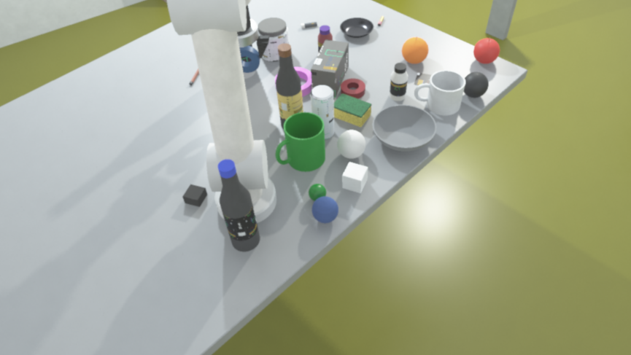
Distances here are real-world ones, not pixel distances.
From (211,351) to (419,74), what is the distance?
90.4cm

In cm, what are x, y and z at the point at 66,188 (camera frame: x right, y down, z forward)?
(-58.3, 2.6, 116.9)

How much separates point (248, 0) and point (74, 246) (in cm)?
65.1

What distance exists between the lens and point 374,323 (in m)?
1.677

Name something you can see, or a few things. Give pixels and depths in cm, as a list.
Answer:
- ball (351,144): 114.2 cm
- mug (303,149): 111.2 cm
- sponge (351,110): 124.7 cm

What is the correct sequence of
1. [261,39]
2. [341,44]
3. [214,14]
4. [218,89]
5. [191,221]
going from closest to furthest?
[214,14] < [218,89] < [191,221] < [261,39] < [341,44]

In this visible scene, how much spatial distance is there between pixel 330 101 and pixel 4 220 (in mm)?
774

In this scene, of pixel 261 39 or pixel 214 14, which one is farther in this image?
pixel 261 39

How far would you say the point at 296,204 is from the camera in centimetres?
110.6

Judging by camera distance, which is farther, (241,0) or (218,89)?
(218,89)

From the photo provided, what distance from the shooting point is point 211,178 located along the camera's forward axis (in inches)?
38.63

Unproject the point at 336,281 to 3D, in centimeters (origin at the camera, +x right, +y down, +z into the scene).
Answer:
(7.6, 37.1, 178.8)

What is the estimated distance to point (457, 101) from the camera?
1251 millimetres

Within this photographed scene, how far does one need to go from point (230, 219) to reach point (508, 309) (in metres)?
1.158

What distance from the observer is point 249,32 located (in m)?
1.162

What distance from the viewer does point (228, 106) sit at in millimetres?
899

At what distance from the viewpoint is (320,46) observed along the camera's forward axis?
1427 millimetres

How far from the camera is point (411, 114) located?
125.1 centimetres
